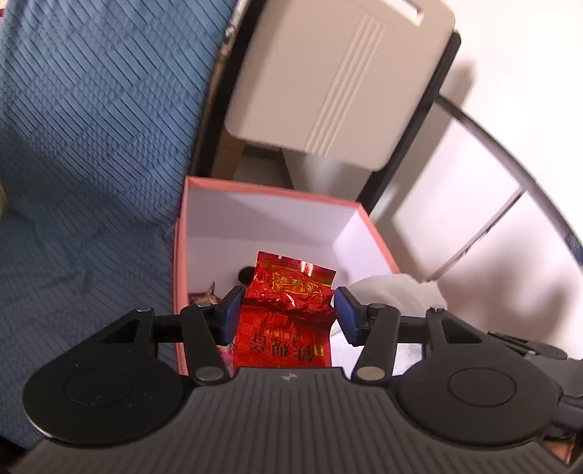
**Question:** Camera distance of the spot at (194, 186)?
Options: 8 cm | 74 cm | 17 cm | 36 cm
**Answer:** 36 cm

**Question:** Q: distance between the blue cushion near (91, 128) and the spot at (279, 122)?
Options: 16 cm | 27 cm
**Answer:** 27 cm

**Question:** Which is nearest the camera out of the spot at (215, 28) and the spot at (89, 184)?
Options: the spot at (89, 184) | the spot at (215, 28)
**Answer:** the spot at (215, 28)

